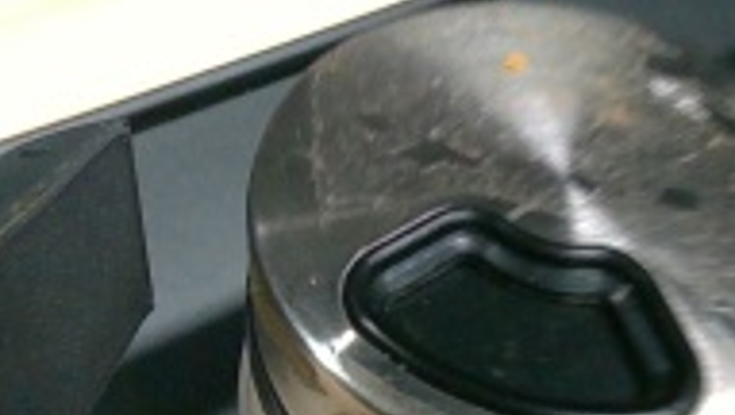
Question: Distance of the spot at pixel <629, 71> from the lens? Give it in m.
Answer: approx. 0.081 m

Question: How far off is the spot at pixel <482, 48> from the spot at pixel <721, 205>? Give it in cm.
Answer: approx. 2.8 cm

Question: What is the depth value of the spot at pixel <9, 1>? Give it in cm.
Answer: approx. 26.1 cm

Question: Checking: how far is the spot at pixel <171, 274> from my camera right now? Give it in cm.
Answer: approx. 19.4 cm

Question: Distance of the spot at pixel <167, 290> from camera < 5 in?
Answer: no

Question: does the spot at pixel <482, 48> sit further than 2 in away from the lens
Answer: yes

